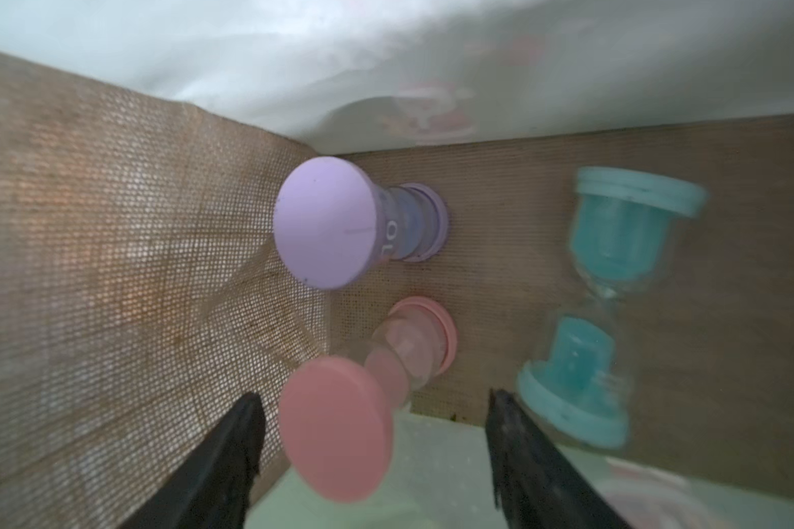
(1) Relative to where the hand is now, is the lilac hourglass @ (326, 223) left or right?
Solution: left
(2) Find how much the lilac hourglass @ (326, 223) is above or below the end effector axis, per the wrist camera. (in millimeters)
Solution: up 37
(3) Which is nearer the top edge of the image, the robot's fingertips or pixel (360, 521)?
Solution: the robot's fingertips
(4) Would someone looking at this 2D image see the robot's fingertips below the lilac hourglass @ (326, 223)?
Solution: yes
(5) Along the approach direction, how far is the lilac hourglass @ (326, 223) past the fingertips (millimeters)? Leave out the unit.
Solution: 36
